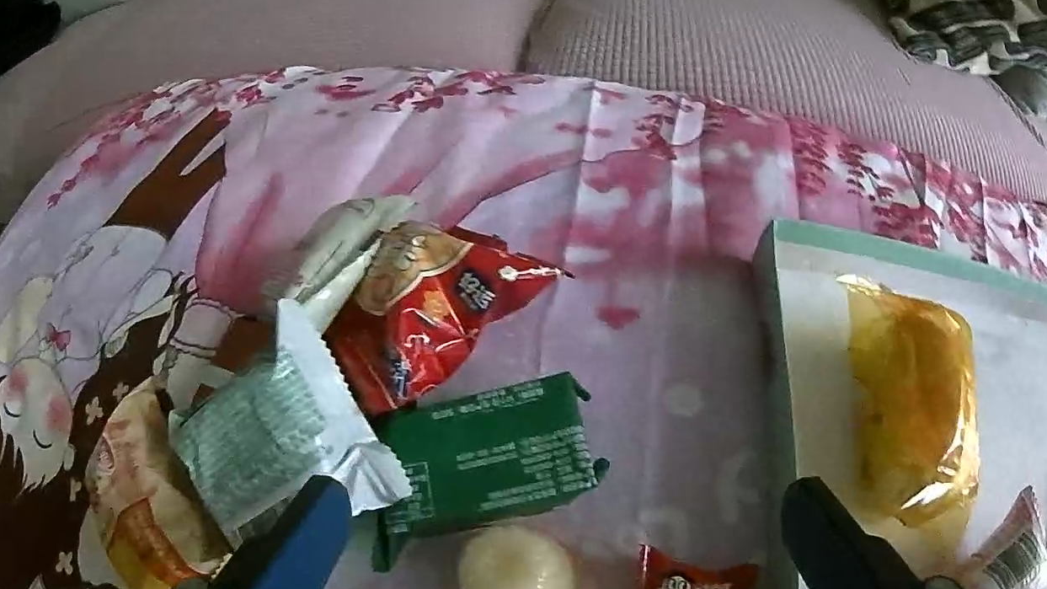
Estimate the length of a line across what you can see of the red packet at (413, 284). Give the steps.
Actual size ≈ 4.9 cm
Endpoints: (379, 245), (472, 350)
Size in pixels = sqrt((472 - 379)^2 + (350 - 245)^2) = 140 px
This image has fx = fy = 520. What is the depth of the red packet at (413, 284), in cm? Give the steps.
Depth = focal length * actual size / size in pixels = 520 * 4.9 / 140 = 18.2 cm
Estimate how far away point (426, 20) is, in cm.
39.7
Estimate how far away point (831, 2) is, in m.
0.417
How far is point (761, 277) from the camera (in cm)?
21.2
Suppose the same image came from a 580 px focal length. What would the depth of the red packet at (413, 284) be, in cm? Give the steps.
Depth = focal length * actual size / size in pixels = 580 * 4.9 / 140 = 20.3 cm
